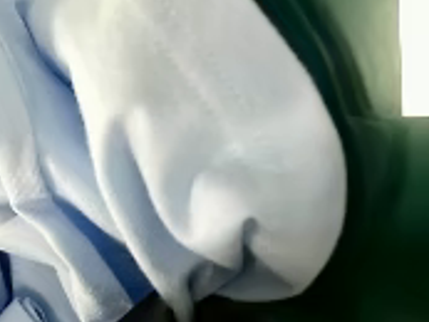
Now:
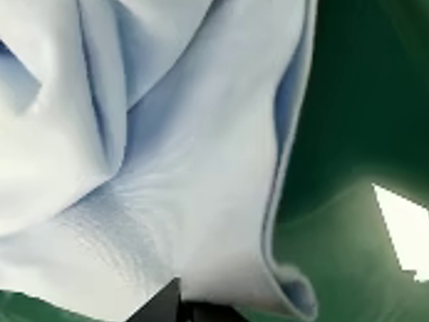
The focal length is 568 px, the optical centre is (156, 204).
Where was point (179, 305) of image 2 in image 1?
on the gripper
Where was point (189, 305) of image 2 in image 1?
on the gripper
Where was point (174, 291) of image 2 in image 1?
on the gripper
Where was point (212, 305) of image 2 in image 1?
on the gripper
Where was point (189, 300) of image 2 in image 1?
on the gripper
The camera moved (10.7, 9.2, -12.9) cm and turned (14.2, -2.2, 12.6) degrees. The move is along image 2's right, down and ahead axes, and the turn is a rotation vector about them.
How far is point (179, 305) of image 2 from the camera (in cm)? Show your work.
Same point in image 1: it moves with the camera, so can't triangulate
Estimated depth: about 17.1 cm
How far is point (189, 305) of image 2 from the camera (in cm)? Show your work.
Same point in image 1: it moves with the camera, so can't triangulate
Estimated depth: about 17.2 cm
